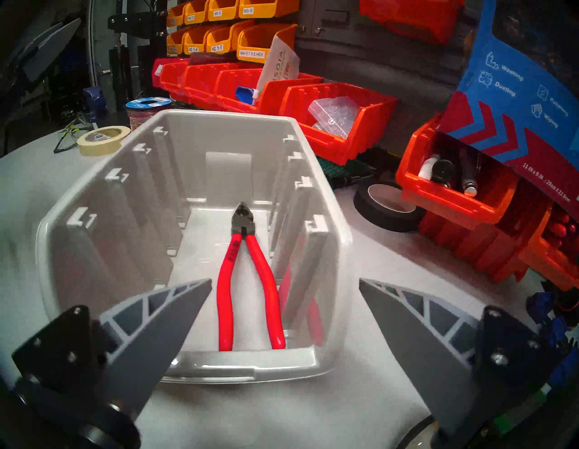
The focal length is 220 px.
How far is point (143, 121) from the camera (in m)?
0.385
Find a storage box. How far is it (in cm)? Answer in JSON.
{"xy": [119, 237], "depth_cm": 13.9}
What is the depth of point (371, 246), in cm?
28.4
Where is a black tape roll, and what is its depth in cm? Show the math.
Location: (378, 203)
Edge pixels: (356, 189), (420, 221)
Size in pixels = sqrt((420 - 356)^2 + (221 - 189)^2) = 72 px
Real size ≈ 10.4 cm
Distance = focal length * real size / size in pixels = 220 * 10.4 / 72 = 31.8 cm
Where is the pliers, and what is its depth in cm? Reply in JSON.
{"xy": [242, 220], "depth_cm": 25.5}
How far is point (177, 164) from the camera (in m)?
0.253
